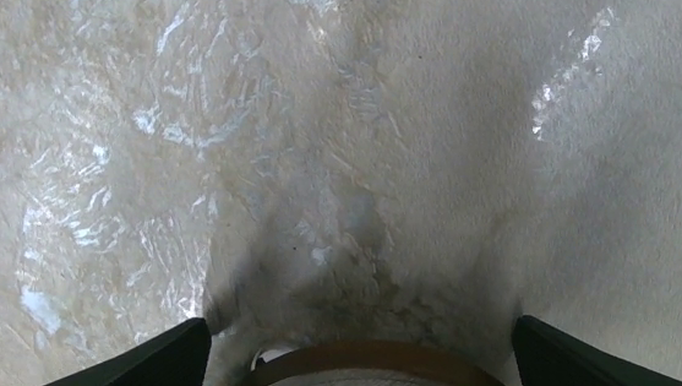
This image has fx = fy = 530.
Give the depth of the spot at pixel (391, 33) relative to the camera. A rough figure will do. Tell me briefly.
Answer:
5 inches or so.
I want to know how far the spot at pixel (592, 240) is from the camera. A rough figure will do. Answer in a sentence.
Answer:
I'd say 5 inches.
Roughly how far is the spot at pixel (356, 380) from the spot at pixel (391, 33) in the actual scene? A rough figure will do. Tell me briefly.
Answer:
Approximately 3 inches.
